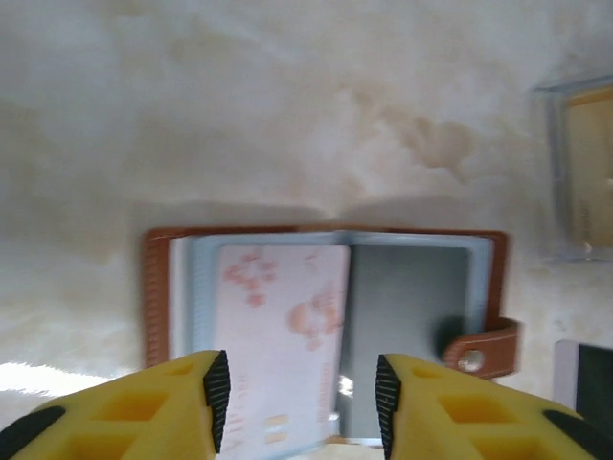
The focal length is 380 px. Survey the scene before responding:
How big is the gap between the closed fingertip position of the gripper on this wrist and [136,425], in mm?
44

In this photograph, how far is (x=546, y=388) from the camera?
10.04 inches

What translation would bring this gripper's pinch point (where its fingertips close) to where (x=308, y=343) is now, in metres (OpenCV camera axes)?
(0.003, 0.011, 0.060)

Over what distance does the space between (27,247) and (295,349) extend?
100mm

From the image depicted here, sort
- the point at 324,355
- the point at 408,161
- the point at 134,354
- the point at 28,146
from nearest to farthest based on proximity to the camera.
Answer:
the point at 28,146 → the point at 134,354 → the point at 324,355 → the point at 408,161

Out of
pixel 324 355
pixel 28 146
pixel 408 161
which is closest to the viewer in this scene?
pixel 28 146

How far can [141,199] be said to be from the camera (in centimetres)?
13.1

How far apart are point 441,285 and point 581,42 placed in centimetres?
18.5

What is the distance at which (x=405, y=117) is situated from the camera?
0.574 feet

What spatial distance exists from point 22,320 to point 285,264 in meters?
0.089

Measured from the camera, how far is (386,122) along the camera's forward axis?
171 millimetres

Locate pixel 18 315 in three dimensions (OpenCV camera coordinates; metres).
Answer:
(-0.090, 0.026, 0.120)

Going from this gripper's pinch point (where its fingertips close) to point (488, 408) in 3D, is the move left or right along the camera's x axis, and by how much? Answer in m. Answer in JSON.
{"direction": "right", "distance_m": 0.035}

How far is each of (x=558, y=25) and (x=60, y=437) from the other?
284mm

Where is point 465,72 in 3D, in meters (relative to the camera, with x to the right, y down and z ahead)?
(0.083, -0.081, 0.187)

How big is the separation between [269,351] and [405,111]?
12.2 centimetres

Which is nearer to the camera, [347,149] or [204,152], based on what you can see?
[204,152]

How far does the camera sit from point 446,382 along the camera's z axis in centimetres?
7.3

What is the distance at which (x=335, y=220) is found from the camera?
0.545ft

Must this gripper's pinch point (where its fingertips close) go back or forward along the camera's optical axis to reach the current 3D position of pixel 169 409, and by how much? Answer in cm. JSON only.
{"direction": "back", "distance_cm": 3.0}

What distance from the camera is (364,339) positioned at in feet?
0.526

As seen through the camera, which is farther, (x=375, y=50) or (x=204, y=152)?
(x=375, y=50)

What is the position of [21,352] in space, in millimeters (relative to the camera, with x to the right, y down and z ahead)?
(-91, 39, 121)

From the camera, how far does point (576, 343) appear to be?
0.108 meters

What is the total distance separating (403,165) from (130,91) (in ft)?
0.391

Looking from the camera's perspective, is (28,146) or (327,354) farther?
(327,354)

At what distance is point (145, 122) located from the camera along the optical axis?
0.421ft
